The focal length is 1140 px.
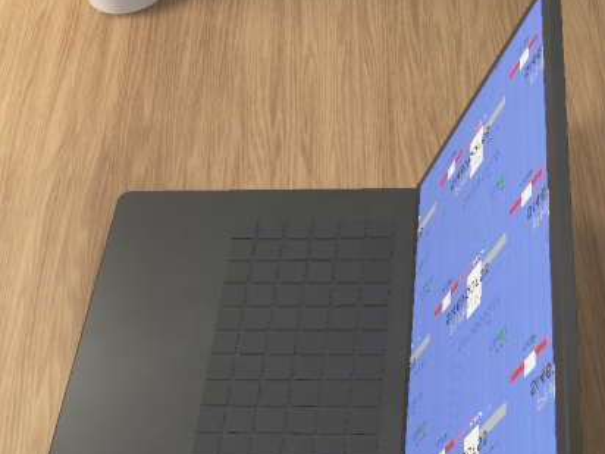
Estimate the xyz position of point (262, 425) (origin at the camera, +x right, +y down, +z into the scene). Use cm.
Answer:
(-2.4, 12.0, 69.0)

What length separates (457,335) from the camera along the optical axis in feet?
2.045

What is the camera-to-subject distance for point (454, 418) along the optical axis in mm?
591

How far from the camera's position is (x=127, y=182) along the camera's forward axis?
85.7 centimetres

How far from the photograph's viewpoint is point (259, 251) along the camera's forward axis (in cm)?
77.9

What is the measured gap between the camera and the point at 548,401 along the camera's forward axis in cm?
48.3

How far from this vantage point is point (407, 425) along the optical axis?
665 millimetres

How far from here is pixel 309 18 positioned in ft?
3.120

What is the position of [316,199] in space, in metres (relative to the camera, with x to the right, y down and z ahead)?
(0.010, -0.020, 0.804)

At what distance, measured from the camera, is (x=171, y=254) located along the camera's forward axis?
0.790 meters

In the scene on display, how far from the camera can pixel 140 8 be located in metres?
0.980
